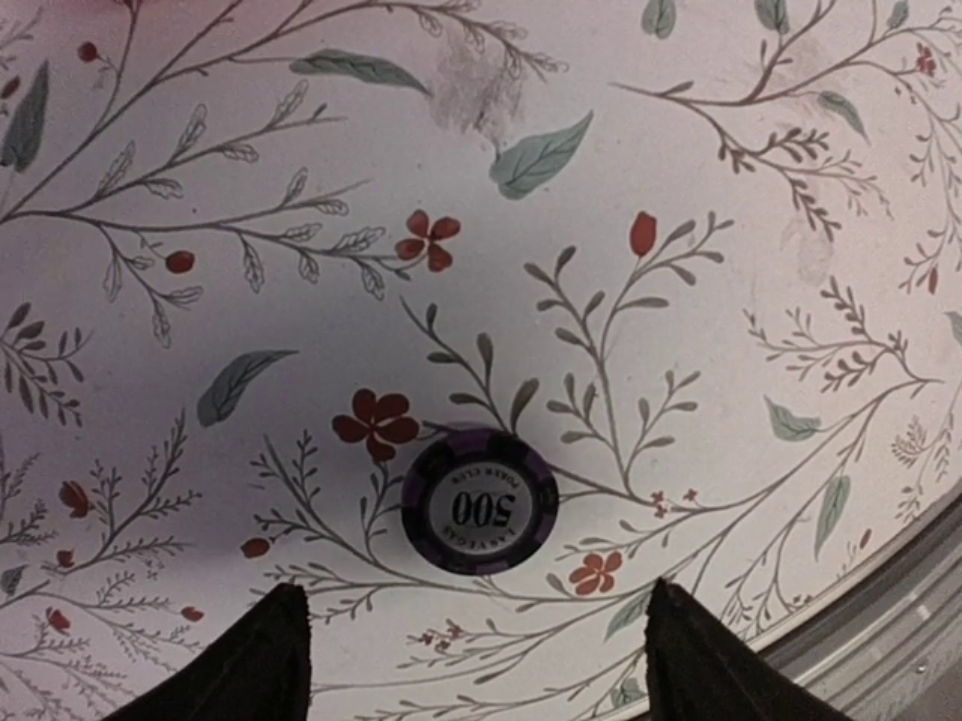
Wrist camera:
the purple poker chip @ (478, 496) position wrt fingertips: 0.0 centimeters right, 0.3 centimeters up and 3.3 centimeters forward
